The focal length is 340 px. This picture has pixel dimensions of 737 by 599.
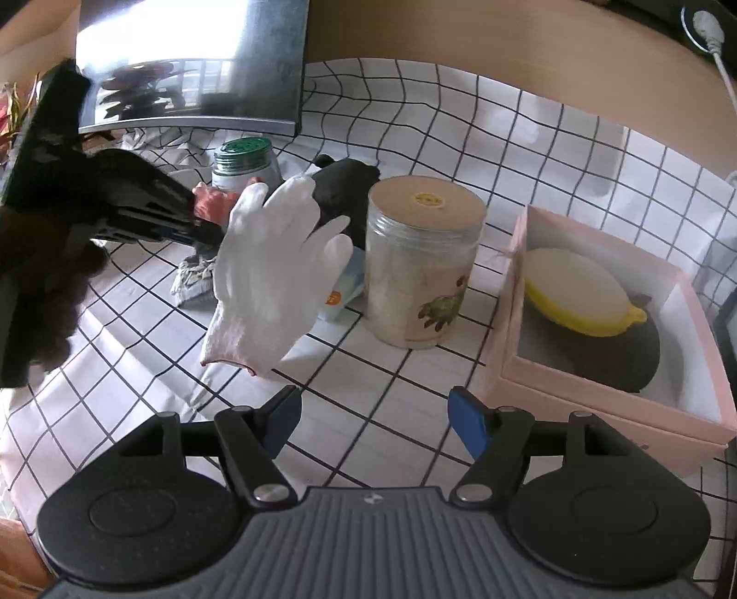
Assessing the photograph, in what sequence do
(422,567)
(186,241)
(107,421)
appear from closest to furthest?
(422,567) < (107,421) < (186,241)

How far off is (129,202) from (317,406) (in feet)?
0.587

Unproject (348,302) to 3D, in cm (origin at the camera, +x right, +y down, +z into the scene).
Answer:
(-1.8, -1.0, 27.8)

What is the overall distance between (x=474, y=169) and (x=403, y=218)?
236 mm

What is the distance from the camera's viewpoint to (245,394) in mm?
223

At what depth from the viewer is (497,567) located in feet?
0.124

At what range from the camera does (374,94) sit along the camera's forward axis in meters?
0.379

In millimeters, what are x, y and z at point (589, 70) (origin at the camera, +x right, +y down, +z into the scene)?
(242, -269, 250)

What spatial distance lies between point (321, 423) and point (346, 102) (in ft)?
1.315

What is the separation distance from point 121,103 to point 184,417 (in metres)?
0.639

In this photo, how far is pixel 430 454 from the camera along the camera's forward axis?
0.657 ft

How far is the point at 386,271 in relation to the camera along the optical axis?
0.705ft

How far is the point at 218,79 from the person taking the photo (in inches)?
13.12

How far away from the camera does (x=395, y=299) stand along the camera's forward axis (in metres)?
0.225

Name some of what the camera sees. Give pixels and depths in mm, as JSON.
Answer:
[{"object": "pink box", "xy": [599, 392], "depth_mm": 155}, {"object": "yellow sponge", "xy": [575, 290], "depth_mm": 244}, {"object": "monitor", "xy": [193, 60], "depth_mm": 329}, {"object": "white glove", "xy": [272, 276], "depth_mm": 206}, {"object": "cork lid", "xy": [428, 202], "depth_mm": 205}]

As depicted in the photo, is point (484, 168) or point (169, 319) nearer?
point (169, 319)

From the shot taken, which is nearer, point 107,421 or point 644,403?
point 644,403

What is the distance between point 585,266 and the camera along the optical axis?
26.7cm
